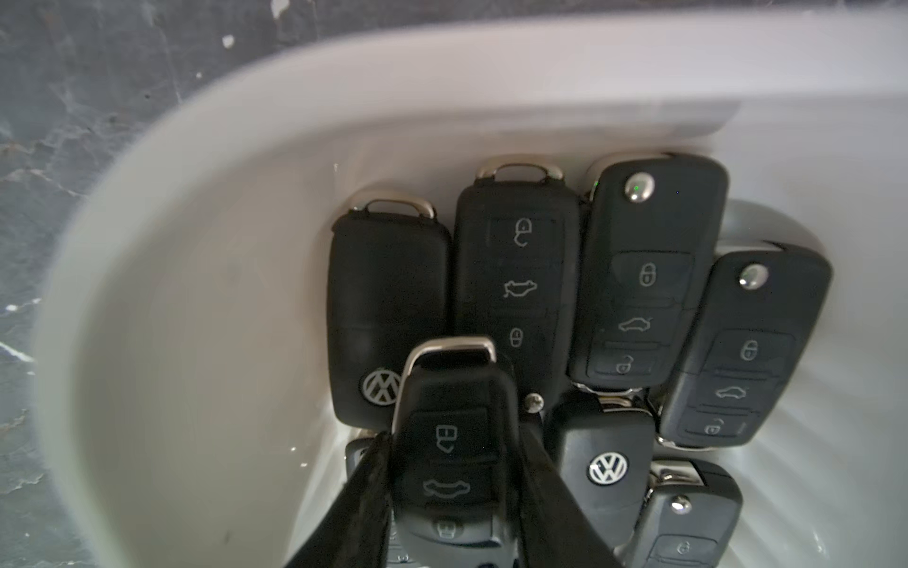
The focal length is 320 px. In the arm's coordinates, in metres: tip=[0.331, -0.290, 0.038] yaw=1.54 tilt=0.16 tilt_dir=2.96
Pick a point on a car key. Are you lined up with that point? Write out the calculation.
Car key: pixel (455, 463)
Spot straight below the gripper: (453, 451)
Offset right in the image ≈ 0.001 m
Offset up in the image ≈ 0.015 m, ignoring height (the point only appears below the landing spot because of the viewpoint)
Image right, in the arm's axes = (cos(yaw), sin(yaw)) = (cos(1.54), sin(1.54)) = (0.031, 1.000)
Image up, in the arm's axes = (-sin(yaw), cos(yaw)) = (-1.000, 0.031)
Move = offset right × image right + offset up × image up = 0.001 × (0.031, 1.000) + 0.015 × (-1.000, 0.031) = (-0.015, 0.001) m
Target = tip + move = (0.331, -0.290) + (-0.015, 0.001) = (0.316, -0.289) m
Distance to move = √((-0.015)² + 0.001²) = 0.015 m
Lined up (within 0.02 m)? 0.015 < 0.02, so yes
